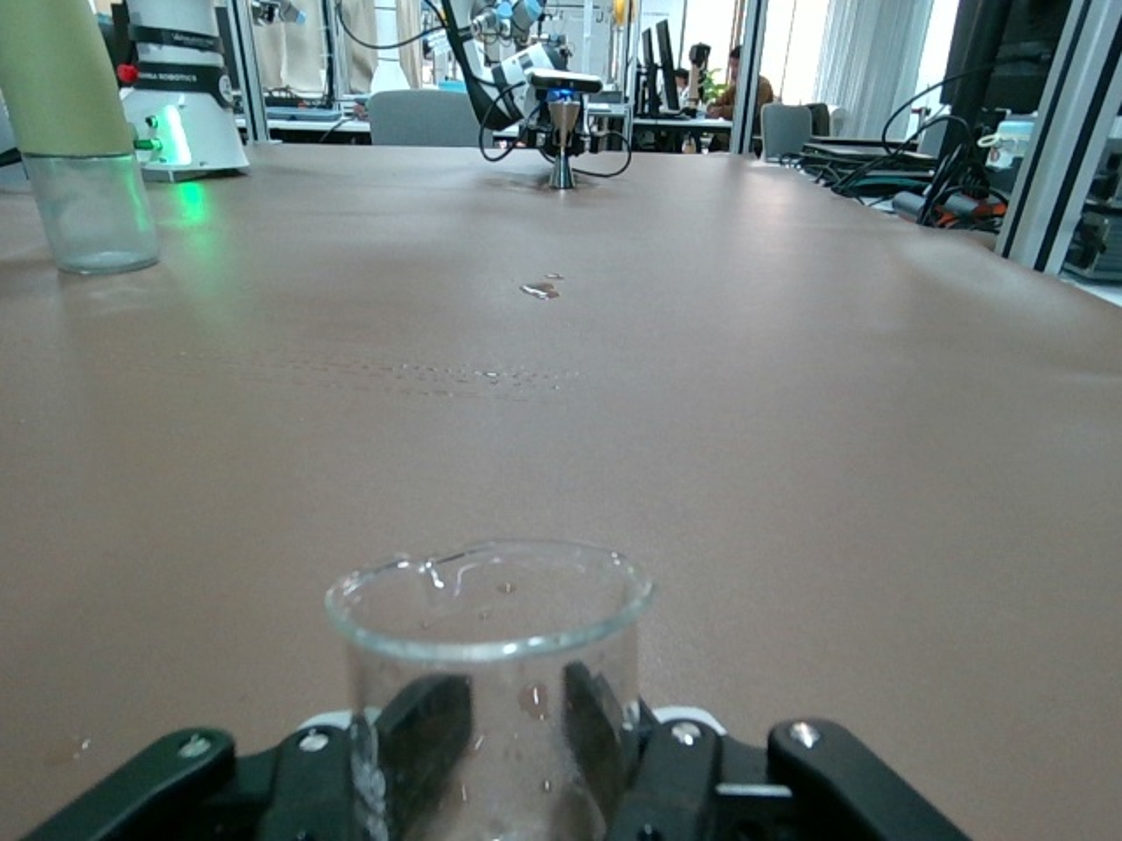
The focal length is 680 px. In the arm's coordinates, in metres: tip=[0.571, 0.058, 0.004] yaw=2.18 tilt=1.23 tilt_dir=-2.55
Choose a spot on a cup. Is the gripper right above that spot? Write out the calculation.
Cup: at (488, 647)
Spot straight below the gripper: (520, 670)
Error right in the picture ≈ -0.004 m
Error up in the picture ≈ -0.035 m (as if seen from straight overhead; perspective puts the point's pixel above the landing spot)
Picture right, in the arm's axes = (cos(yaw), sin(yaw)) = (cos(2.18), sin(2.18)) = (-0.572, 0.820)
Picture up, in the arm's axes = (-sin(yaw), cos(yaw)) = (-0.820, -0.572)
Move = error right * picture right + error up * picture up = -0.004 * (-0.572, 0.820) + (-0.035) * (-0.820, -0.572) = (0.031, 0.017) m
New position = tip + move = (0.571, 0.058) + (0.031, 0.017) = (0.602, 0.075) m
Distance to move = sqrt(0.031^2 + 0.017^2) = 0.035 m
Lined up (within 0.02 m)? 0.035 >= 0.02, so no
